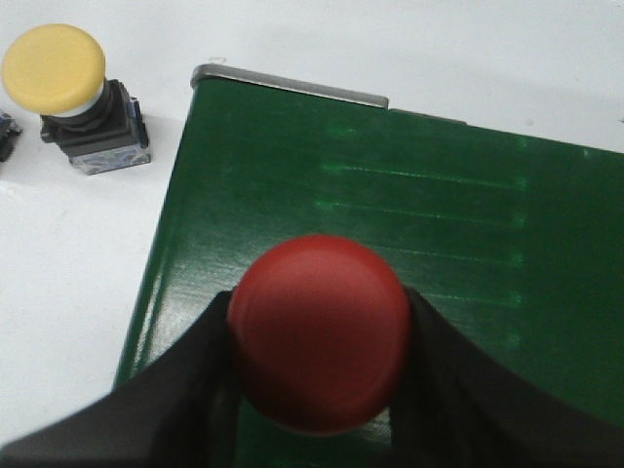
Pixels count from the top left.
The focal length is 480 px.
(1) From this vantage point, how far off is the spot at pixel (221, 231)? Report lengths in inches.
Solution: 6.9
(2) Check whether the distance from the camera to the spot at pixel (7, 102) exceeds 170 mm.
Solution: Yes
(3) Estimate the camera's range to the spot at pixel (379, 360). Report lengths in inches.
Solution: 4.0
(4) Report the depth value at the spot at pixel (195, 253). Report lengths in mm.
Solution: 172
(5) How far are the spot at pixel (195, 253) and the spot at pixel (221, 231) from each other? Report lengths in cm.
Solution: 1.2
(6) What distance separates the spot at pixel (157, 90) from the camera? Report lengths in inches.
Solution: 10.5
